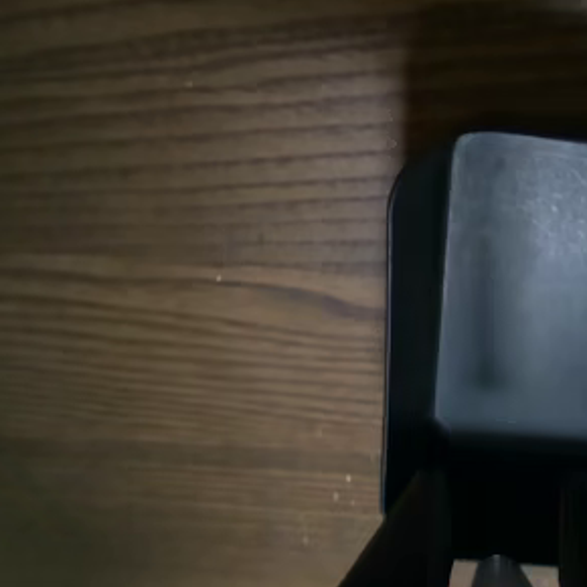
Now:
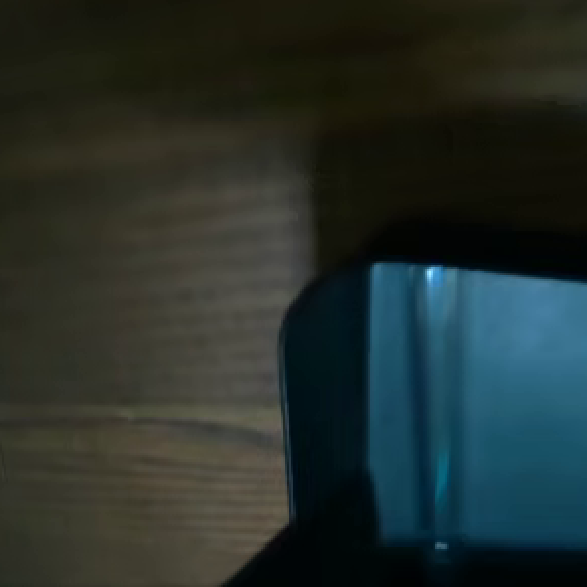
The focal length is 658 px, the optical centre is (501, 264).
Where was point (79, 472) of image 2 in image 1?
[168, 331]
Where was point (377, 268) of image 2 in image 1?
[467, 142]
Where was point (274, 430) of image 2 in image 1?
[355, 296]
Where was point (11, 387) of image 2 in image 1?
[114, 244]
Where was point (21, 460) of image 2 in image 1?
[116, 317]
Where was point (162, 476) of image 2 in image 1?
[244, 339]
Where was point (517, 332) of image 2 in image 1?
[585, 210]
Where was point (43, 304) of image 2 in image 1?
[152, 163]
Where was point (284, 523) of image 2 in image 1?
[352, 389]
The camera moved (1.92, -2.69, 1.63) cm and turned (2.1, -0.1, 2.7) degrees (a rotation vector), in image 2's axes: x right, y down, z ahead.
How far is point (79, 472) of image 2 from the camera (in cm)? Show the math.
In image 1: (168, 331)
Lens distortion: small
Corrected for the turn = (168, 331) rotated by (-2.1, 0.1, -2.7) degrees = (172, 371)
Shift in y = 371 - 472 = -101 px
Pixels from centre = 371 - 264 = 107 px
Depth = (focal length * move down - pixels from centre * move ahead) / shift = (658 * (-2.69) - 107 * 1.63) / (-101) = (-1770.02 - 174.41) / (-101) = -1944.43 / (-101) = 19.3 cm
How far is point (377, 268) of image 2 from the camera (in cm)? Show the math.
In image 1: (467, 142)
Lens distortion: small
Corrected for the turn = (467, 142) rotated by (-2.1, 0.1, -2.7) degrees = (463, 168)
Shift in y = 168 - 268 = -100 px
Pixels from centre = 168 - 264 = -96 px
Depth = (focal length * move down - pixels from centre * move ahead) / shift = (658 * (-2.69) - (-96) * 1.63) / (-100) = (-1770.02 - (-156.48)) / (-100) = -1613.54 / (-100) = 16.1 cm
